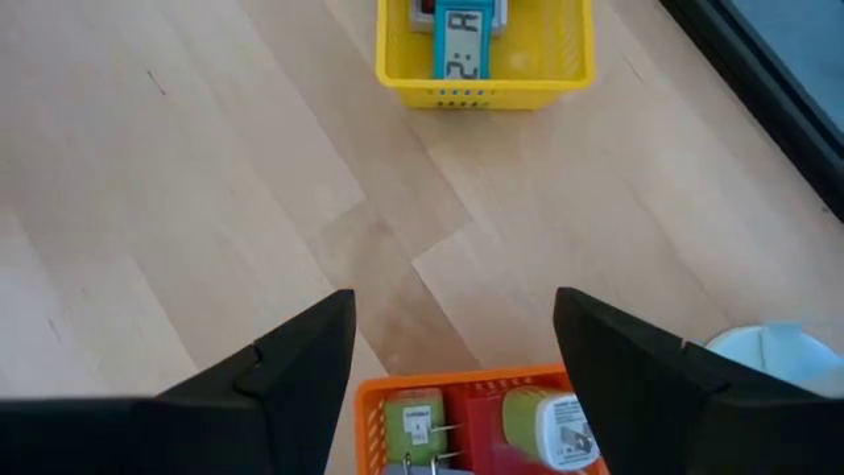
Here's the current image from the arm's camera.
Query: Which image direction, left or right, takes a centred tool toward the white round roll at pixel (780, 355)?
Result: right
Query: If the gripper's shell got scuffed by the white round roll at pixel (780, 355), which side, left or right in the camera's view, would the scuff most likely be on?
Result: right
